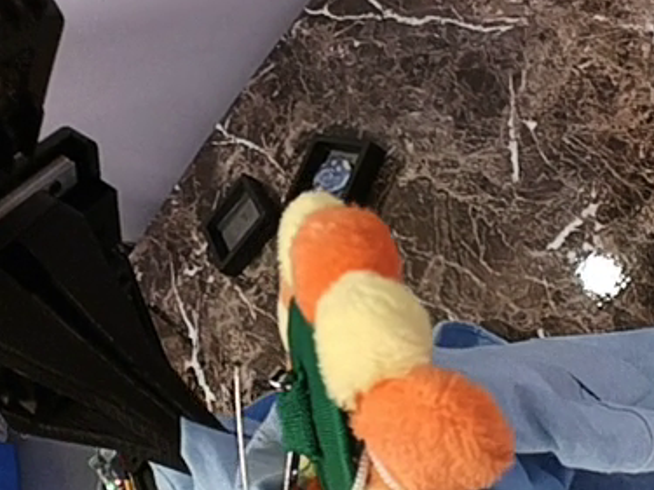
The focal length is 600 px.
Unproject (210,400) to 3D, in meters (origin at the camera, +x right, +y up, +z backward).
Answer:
(-0.101, -0.132, -0.494)

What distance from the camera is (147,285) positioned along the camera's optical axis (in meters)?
0.635

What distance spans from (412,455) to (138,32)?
614 millimetres

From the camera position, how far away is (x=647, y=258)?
29.0cm

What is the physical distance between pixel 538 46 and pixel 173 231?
1.374 ft

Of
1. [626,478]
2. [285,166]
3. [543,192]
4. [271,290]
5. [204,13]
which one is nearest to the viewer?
[626,478]

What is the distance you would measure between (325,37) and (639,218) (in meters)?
0.378

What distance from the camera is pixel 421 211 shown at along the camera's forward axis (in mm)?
412

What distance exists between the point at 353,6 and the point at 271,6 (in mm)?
114

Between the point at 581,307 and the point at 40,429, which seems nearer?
the point at 40,429

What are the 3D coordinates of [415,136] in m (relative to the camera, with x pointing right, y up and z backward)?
(0.066, 0.081, -0.440)

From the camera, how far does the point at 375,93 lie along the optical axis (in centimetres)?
48.9

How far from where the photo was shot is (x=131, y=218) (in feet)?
2.319

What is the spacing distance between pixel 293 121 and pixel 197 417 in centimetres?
43.9

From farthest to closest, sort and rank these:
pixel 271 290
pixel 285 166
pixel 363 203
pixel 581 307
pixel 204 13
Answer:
pixel 204 13 → pixel 285 166 → pixel 271 290 → pixel 363 203 → pixel 581 307

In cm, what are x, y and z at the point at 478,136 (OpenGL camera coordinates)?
(10.5, 7.5, -39.9)

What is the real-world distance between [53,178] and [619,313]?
0.903 ft

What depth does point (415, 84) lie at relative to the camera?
0.460 metres

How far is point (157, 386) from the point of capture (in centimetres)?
14.4

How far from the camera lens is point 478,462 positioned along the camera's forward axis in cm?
6.4

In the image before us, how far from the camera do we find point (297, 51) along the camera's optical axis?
599 millimetres

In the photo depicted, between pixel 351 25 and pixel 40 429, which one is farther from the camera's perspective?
pixel 351 25

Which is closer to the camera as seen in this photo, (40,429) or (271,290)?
(40,429)
